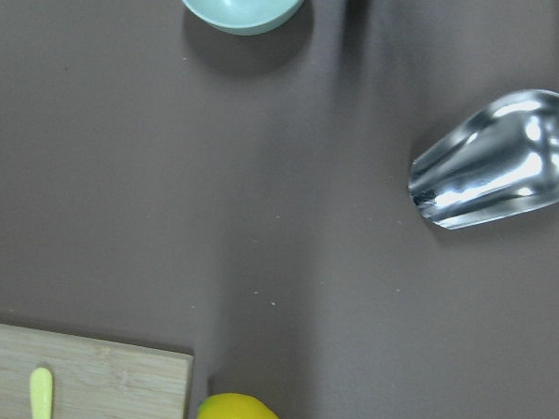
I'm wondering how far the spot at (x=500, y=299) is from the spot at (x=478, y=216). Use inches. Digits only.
3.2
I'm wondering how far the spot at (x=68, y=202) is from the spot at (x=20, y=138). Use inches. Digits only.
3.6
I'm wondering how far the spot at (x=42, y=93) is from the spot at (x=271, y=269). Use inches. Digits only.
12.3
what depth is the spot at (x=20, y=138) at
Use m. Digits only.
0.465
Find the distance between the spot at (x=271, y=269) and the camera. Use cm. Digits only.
42.3
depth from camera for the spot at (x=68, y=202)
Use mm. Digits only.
454
